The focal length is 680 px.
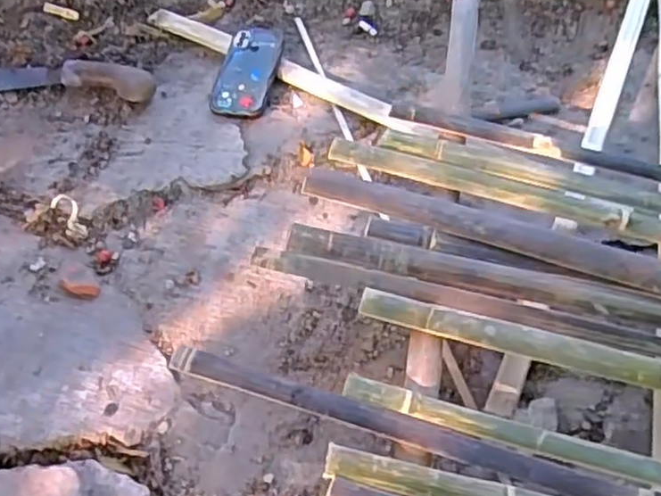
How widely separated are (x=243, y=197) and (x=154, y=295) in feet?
0.59

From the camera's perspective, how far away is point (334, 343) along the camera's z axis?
0.77 meters

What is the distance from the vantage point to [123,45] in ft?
3.52

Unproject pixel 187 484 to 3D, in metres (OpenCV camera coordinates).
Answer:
(-0.141, 0.233, 0.668)

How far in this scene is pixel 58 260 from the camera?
0.83 metres

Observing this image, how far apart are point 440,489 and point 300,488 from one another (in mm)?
149

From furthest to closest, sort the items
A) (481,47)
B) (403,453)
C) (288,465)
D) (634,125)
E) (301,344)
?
(481,47), (634,125), (301,344), (288,465), (403,453)

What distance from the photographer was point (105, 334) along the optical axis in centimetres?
76.6

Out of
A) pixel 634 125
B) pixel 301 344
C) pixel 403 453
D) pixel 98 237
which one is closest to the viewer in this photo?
pixel 403 453

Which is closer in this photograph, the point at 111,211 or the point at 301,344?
the point at 301,344

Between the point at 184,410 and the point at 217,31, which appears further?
the point at 217,31

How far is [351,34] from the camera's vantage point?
109.3 centimetres

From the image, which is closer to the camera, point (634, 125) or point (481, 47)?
point (634, 125)

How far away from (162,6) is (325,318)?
2.148 feet

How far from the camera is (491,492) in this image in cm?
58.9

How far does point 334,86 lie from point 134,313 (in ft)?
1.46

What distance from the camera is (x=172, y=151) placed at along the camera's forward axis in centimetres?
94.1

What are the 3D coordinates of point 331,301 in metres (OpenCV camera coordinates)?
(0.000, 0.063, 0.801)

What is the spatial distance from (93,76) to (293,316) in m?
0.51

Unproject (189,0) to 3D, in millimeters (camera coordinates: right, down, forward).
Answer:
(-238, -418, 1132)

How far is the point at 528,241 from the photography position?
2.383ft

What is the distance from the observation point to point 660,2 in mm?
1067

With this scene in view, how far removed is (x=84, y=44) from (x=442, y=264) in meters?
0.72
